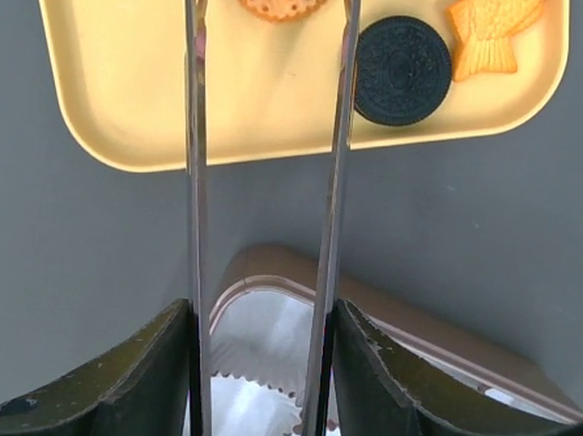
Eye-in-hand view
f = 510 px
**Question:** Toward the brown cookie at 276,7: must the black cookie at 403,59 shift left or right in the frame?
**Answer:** left

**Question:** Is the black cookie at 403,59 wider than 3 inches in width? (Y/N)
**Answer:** N

